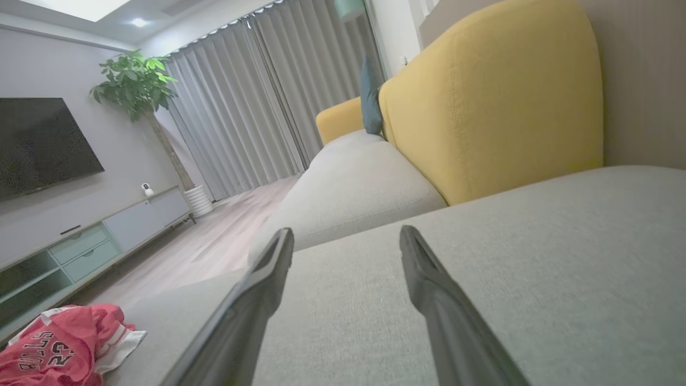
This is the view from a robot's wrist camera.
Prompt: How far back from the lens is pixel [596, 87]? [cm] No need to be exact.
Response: 48 centimeters.

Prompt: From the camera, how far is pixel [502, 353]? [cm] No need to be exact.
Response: 6 centimeters.

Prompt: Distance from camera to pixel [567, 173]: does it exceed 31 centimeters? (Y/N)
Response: Y.

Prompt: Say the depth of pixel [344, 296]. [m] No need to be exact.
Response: 0.32 meters.

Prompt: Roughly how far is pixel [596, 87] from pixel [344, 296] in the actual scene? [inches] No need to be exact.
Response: 24 inches.

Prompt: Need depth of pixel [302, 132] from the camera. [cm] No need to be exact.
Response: 372 centimeters.

